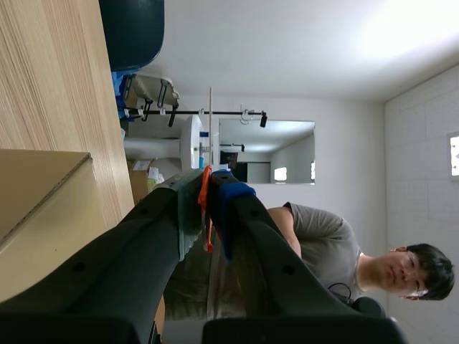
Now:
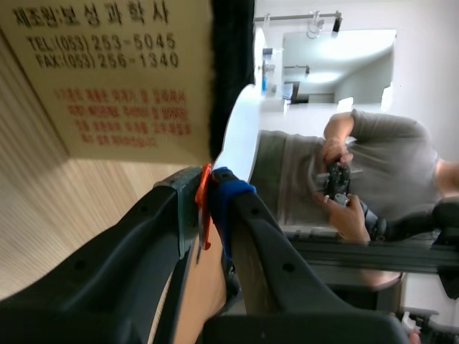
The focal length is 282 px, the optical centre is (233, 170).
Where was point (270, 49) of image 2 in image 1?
[207, 133]
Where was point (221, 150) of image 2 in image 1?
out of view
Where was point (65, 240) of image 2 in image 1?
out of view
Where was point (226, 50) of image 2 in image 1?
out of view
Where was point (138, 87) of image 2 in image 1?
out of view
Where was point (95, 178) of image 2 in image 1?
out of view
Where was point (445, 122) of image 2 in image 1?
[361, 200]
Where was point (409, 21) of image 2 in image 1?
[323, 115]
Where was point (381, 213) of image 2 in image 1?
hidden
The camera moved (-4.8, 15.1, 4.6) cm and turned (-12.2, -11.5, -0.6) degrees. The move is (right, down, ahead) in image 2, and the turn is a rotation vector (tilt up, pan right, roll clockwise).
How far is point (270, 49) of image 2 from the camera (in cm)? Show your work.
In image 1: (207, 133)
Lens distortion: small
Without the rotation = (207, 133) rotated by (12.2, 11.5, 0.6) degrees = (265, 69)
Parallax in y = 69 - 49 = 20 px
Pixels from centre = 69 - 170 = -101 px
Depth = (focal length * move down - pixels from centre * move ahead) / parallax = (282 * 15.1 - (-101) * 4.6) / 20 = (4258.2 - (-464.6)) / 20 = 4722.8 / 20 = 236.1 cm
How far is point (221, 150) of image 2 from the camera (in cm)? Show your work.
In image 1: out of view, so can't triangulate
Estimated depth ~ 15.0 cm
